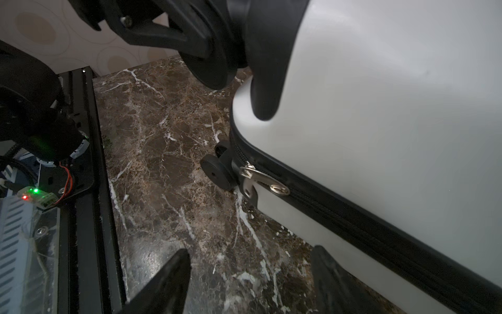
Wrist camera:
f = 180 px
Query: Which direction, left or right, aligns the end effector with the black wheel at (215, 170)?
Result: Left.
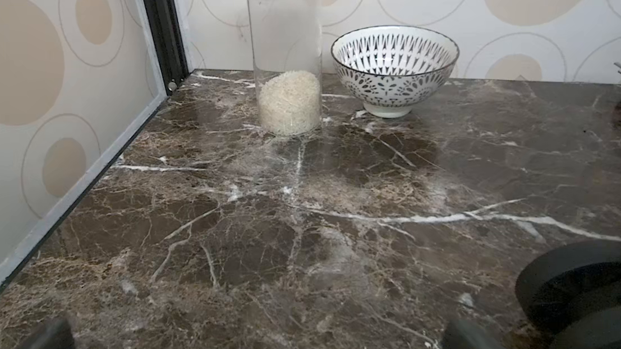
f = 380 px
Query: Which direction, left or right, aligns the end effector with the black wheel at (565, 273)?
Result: Right.
